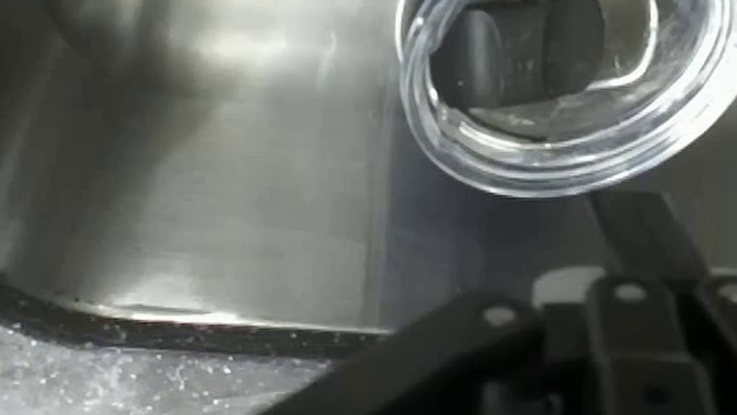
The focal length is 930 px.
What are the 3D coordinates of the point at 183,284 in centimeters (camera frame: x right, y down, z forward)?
(-5.3, 2.2, 28.2)

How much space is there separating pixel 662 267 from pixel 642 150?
109 millimetres

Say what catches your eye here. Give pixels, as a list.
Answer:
- round clear-plastic lid [590,42]

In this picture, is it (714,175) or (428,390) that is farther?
(714,175)

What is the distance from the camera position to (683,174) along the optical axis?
34.1 centimetres

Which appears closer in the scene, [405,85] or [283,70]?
[405,85]

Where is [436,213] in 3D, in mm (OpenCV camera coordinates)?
(23, 2, 313)

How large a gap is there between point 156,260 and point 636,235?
0.571 feet

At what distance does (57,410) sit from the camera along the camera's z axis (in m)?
0.29

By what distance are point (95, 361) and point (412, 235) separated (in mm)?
102

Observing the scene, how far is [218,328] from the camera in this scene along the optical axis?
0.900 feet

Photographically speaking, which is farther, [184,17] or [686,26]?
[184,17]

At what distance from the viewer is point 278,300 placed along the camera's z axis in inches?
11.14

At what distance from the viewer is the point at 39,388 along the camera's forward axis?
0.917ft

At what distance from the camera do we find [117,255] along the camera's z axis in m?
0.28

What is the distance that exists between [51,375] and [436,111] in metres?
0.13

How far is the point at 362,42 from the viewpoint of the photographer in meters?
0.34

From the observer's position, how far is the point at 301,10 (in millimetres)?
336
